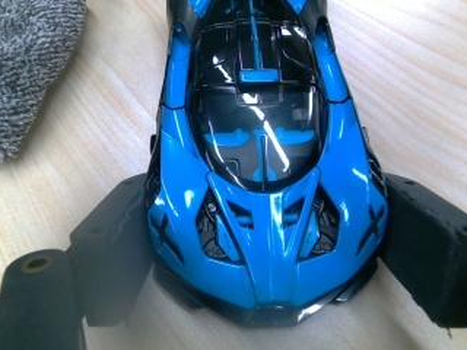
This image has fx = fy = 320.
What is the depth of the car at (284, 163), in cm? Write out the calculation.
Actual size ≈ 5.8 cm
Endpoints: (151, 163), (377, 163)
Size in pixels = 377 - 151 = 226 px
Depth = focal length · actual size / size in pixels = 320 · 5.8 / 226 = 8.2 cm
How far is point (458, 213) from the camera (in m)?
0.068
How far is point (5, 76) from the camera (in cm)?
11.7
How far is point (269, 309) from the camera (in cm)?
7.0
